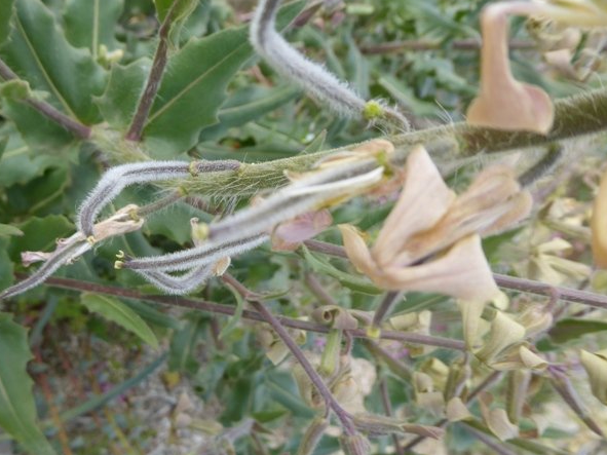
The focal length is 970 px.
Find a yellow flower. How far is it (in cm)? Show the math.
Location: (440, 233)
Edges: (359, 270), (526, 192)
Apparent span = sqrt((526 - 359)**2 + (270 - 192)**2) = 184 px
Physical span ~ 2.4 cm
Distance from the camera = focal length * physical span / apparent span = 970 * 2.4 / 184 = 12.7 cm
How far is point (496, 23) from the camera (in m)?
0.12
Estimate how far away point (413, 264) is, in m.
0.13
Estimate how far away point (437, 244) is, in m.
0.13
